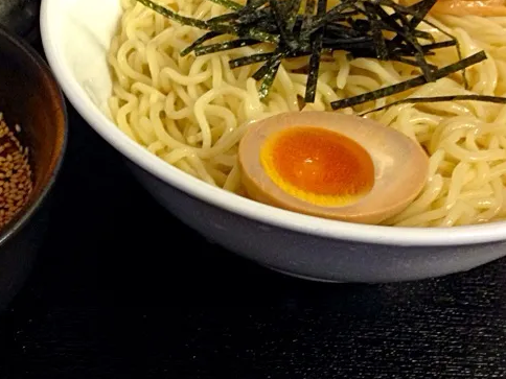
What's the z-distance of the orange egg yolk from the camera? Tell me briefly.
Looks like 29.8 cm.
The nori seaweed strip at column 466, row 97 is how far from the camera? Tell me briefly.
Looks like 31.9 cm.
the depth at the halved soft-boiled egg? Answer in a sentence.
The camera is 29.8 cm from the halved soft-boiled egg.
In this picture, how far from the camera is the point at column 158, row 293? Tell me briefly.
Somewhere near 29.9 cm.
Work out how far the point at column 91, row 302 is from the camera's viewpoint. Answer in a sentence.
It's roughly 29.8 cm from the lens.
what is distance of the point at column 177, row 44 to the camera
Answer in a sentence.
The camera is 34.3 cm from the point at column 177, row 44.
